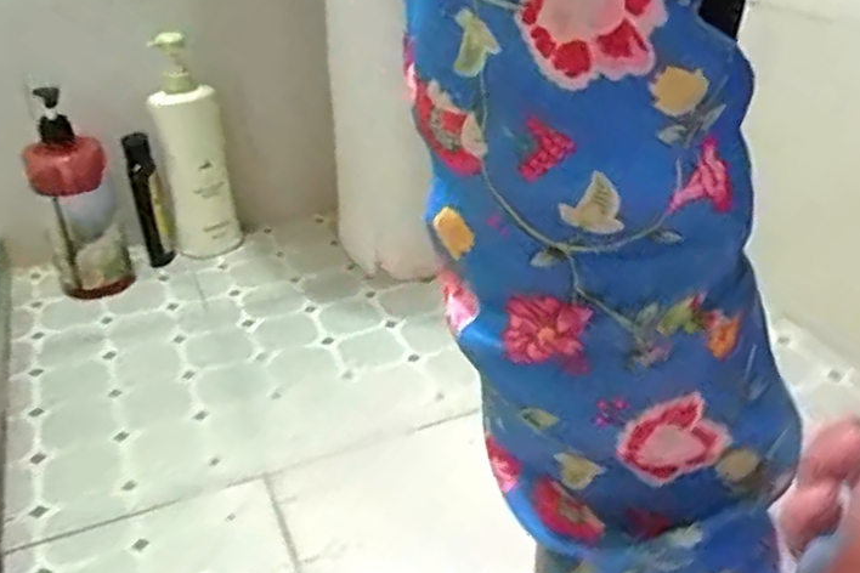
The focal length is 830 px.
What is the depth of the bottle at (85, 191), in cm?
96.1
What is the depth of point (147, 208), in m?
0.993
